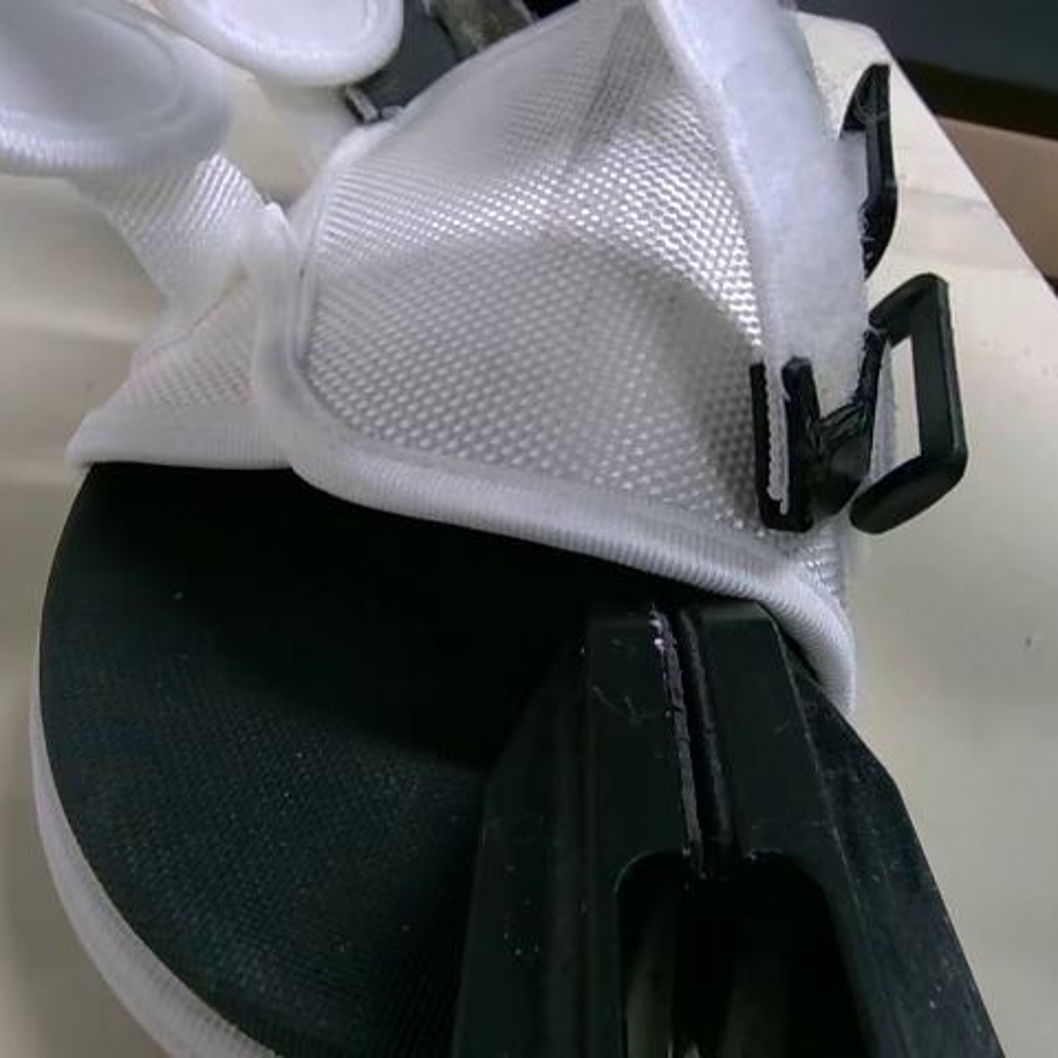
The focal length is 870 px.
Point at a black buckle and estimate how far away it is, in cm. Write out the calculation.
Position in the image: (827, 446)
Edges: (755, 422), (959, 397)
Span in pixels = √((959 - 755)² + (422 - 397)²) = 206 px
Physical span ≈ 2.0 cm
Distance from the camera = focal length · physical span / span in pixels = 870 · 2.0 / 206 = 8.4 cm
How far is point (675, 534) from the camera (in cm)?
8.4
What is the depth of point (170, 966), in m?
0.075
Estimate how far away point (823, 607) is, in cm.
8.6
